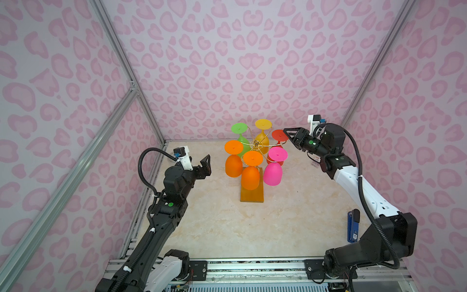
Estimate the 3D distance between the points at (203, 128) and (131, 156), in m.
0.444
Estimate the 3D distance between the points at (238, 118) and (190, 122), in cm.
30.7
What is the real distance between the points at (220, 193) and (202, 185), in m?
0.110
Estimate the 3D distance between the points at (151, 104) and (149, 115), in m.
0.067
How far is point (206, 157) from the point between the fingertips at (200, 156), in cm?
6.0
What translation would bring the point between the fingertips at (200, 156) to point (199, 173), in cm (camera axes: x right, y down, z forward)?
1.6, 6.1, -8.7
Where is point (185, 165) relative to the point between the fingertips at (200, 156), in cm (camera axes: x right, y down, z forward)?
-3.0, 3.2, -10.5
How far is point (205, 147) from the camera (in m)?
1.212
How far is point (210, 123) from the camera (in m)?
1.167
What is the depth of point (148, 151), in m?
0.533
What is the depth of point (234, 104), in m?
1.066
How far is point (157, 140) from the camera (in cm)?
121.3
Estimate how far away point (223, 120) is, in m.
1.150
